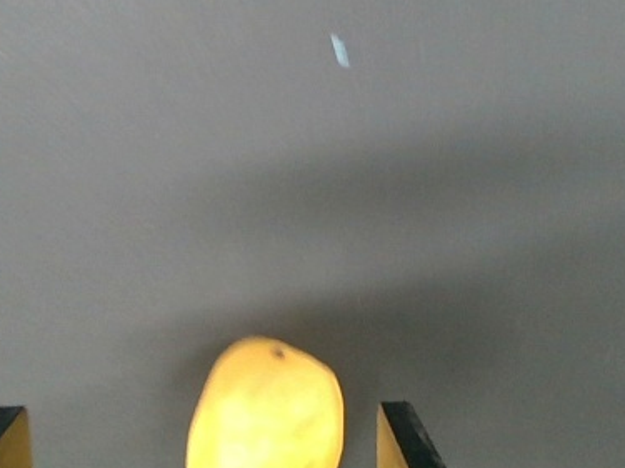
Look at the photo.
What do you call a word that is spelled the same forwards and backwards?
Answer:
A word spelled the same in both directions is called a palindrome.
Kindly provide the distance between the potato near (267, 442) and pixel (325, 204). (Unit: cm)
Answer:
9.8
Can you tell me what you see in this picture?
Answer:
A smooth, rounded yellow object with a dark spot lies on a plain grey surface, with the tips of my gripper at the bottom edge.
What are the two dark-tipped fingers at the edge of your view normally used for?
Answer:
Gripping and holding objects
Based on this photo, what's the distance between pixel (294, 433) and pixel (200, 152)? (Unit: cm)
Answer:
11.7
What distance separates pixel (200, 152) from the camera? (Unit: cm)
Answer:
26.4
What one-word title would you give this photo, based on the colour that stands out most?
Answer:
Yellow
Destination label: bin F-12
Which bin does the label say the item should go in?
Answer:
The label says it should go in bin F-12.
